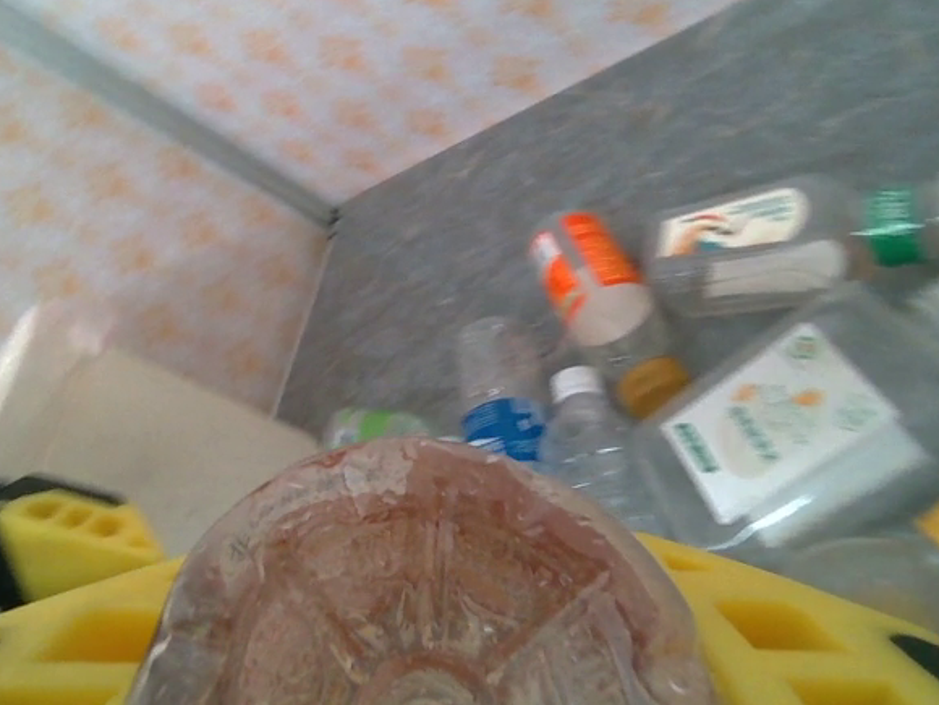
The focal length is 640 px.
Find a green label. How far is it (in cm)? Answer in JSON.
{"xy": [894, 227], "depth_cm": 29.1}
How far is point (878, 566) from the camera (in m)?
0.245
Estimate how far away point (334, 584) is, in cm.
6.6
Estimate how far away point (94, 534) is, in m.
0.217
